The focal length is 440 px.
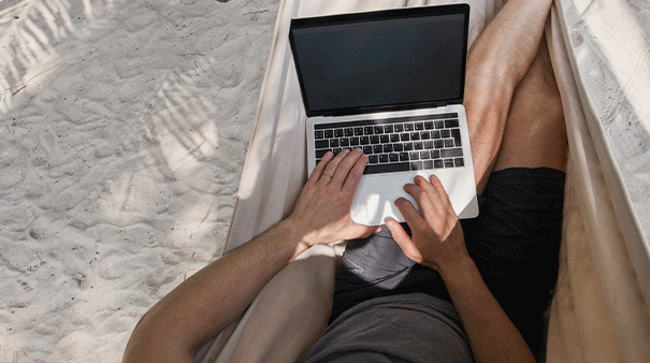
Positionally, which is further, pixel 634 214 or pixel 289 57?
pixel 289 57

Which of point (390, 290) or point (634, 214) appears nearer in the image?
point (634, 214)

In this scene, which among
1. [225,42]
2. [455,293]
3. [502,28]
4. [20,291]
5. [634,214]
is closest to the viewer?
[634,214]

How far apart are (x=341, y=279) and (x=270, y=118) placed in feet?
1.31

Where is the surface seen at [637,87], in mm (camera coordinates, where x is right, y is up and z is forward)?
(978, 294, 1278)

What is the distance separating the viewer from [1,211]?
153 cm

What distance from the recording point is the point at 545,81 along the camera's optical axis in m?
1.03

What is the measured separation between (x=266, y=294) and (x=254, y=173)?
0.26 m

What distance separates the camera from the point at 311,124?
3.28 ft

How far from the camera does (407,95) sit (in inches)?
36.3

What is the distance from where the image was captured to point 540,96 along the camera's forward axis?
101cm

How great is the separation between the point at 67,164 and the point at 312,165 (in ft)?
3.33

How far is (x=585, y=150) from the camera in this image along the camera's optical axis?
0.80 meters

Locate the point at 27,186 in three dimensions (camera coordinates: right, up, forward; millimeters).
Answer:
(-976, -14, 1555)

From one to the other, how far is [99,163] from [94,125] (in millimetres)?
156

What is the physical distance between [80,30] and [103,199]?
0.74 m

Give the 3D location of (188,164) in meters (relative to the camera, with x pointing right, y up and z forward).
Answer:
(-0.45, 0.06, 1.52)

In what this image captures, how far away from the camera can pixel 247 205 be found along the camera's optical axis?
0.97 m

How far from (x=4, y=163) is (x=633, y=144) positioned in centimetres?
203

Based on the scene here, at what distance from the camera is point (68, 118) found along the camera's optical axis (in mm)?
1639

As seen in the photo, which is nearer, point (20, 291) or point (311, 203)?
point (311, 203)

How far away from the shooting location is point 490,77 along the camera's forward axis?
100 cm

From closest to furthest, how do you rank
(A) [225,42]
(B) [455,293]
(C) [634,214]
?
(C) [634,214]
(B) [455,293]
(A) [225,42]
